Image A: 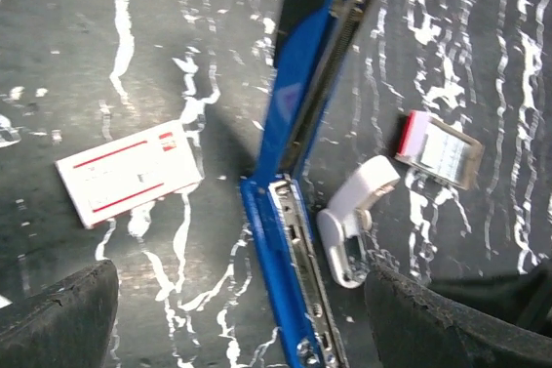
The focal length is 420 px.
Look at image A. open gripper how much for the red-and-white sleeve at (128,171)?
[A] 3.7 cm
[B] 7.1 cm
A
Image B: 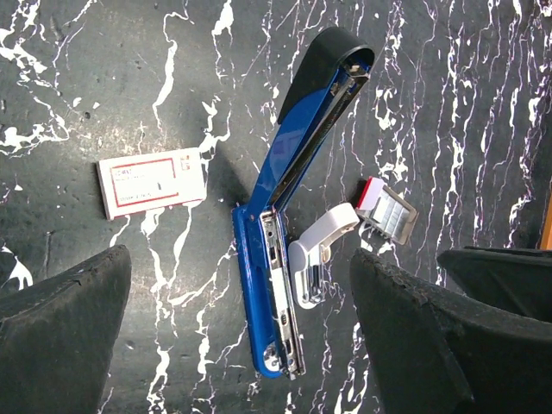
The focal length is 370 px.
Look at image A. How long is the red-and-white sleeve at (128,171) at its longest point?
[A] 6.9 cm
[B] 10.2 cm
A
